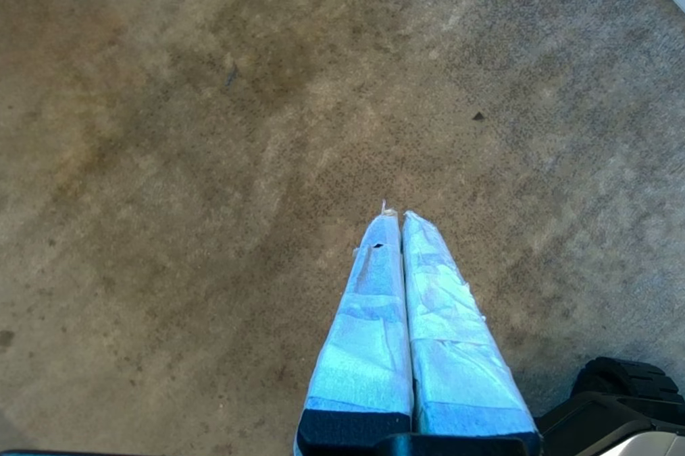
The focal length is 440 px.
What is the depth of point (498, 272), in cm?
57.8
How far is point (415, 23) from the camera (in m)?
0.557
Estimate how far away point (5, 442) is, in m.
0.580
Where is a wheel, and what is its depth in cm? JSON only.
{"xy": [629, 378], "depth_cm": 48.3}
